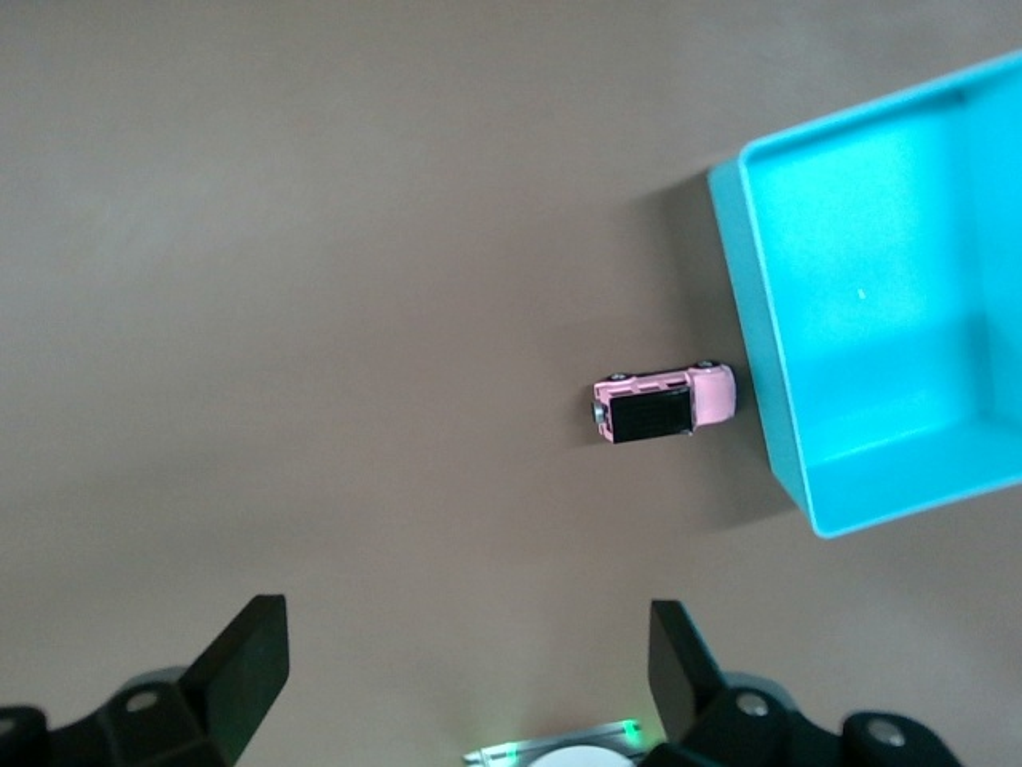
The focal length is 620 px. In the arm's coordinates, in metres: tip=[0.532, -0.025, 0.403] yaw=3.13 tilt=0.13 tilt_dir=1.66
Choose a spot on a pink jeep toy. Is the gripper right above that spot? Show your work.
Pink jeep toy: at (636, 406)
Going straight down, the gripper lands at: (492, 343)
Gap right in the image ~ 0.125 m
Gap up in the image ~ -0.051 m
Image right, in the arm's axes = (cos(yaw), sin(yaw)) = (cos(3.13), sin(3.13)) = (-1.000, 0.012)
Image up, in the arm's axes = (-sin(yaw), cos(yaw)) = (-0.012, -1.000)
Move = gap right * image right + gap up * image up = 0.125 * (-1.000, 0.012) + (-0.051) * (-0.012, -1.000) = (-0.124, 0.052) m
Goal = tip + move = (0.532, -0.025) + (-0.124, 0.052) = (0.408, 0.027) m
Length of the move = sqrt((-0.124)**2 + 0.052**2) = 0.134 m
Lined up (within 0.02 m)? 0.134 >= 0.02, so no
